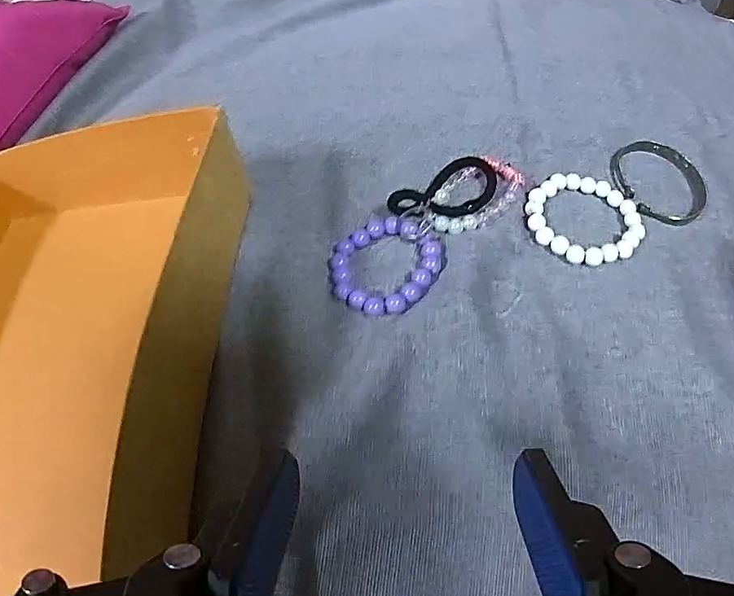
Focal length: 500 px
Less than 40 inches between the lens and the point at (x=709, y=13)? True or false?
true

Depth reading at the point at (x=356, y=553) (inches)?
It's 6.8 inches away.

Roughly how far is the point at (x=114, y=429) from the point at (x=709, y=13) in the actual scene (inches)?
Approximately 31.5 inches.

